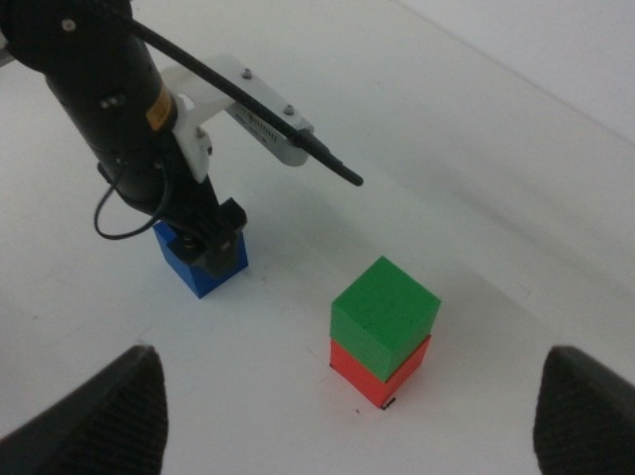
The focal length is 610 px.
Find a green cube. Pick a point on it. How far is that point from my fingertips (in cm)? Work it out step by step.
Where the fingertips would meet: pixel (353, 393), depth ≈ 11.9 cm
Green cube: pixel (385, 311), depth ≈ 37.7 cm
Ahead = object depth - fingertip depth = 37.7 - 11.9 = 25.8 cm
Right of the fingertips ≈ 3.4 cm
Down from the fingertips ≈ 1.8 cm
Distance = sqrt(ahead^2 + right^2 + down^2) = sqrt(25.8^2 + 3.4^2 + 1.8^2) = 26.1 cm
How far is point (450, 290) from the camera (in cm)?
50.9
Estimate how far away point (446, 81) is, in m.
0.641
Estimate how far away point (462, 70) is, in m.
0.651
